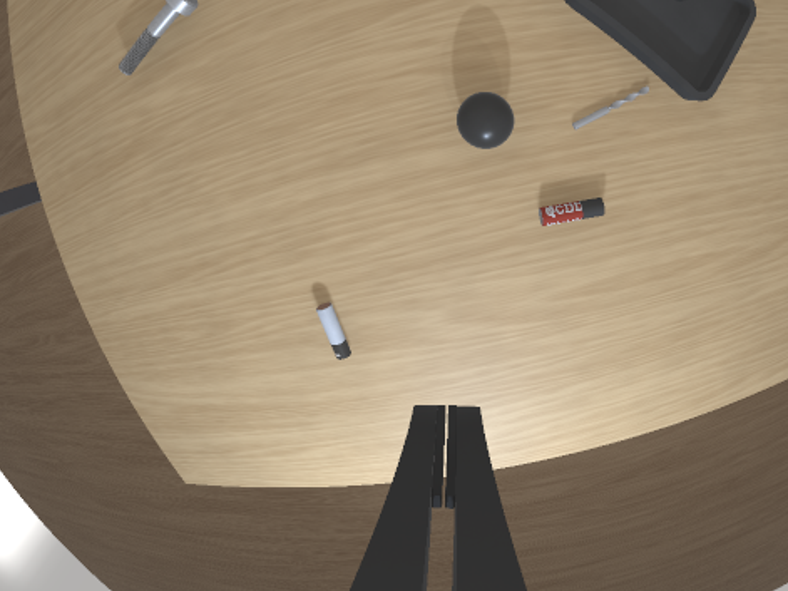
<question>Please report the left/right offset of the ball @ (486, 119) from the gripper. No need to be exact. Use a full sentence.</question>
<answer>Taken left-right from the claw, the ball @ (486, 119) is located 2 cm to the right.</answer>
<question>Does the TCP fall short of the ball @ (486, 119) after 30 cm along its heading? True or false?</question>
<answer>False.</answer>
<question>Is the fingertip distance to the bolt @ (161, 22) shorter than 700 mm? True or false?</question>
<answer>True.</answer>
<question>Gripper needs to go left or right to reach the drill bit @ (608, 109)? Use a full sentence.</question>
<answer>In this image, the drill bit @ (608, 109) sits on the gripper's right.</answer>
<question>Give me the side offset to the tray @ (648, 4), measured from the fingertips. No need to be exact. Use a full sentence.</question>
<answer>Lining my fingers up with the tray @ (648, 4) takes a sideways move of 15 cm to the right.</answer>
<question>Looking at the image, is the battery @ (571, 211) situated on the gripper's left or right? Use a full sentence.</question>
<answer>From the hand's current position, the battery @ (571, 211) is to the right.</answer>
